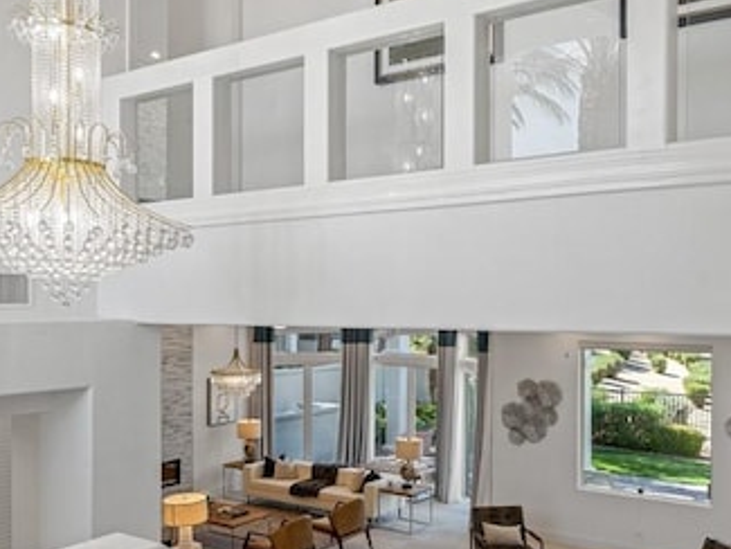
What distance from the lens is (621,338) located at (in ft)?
31.3

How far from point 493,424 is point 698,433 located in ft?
8.73

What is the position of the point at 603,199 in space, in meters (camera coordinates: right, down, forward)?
(0.91, -0.29, 2.94)

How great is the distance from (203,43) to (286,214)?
2.82 meters

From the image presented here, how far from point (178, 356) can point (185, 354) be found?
13cm

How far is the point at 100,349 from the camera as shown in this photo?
469 cm

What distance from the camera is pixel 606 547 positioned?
959 cm

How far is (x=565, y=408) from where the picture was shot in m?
9.91

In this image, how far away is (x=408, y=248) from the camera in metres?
3.49

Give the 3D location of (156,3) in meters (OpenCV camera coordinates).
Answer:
(-1.49, -1.94, 5.68)

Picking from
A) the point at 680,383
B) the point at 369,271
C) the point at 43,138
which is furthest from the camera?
the point at 680,383

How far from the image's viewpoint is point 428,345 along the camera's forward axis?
1274 cm

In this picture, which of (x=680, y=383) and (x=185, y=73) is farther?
(x=680, y=383)

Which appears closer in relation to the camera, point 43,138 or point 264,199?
point 43,138

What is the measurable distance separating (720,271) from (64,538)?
4.09 meters

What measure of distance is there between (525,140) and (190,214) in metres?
1.99

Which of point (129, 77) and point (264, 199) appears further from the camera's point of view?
point (129, 77)

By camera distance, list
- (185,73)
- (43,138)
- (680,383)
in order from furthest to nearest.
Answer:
(680,383)
(185,73)
(43,138)

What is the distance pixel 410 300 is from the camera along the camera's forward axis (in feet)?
11.4

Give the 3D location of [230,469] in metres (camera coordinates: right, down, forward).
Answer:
(-2.03, 2.94, 11.70)

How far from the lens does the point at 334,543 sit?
10145 millimetres

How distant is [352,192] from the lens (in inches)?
145

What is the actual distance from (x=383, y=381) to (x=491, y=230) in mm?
10426
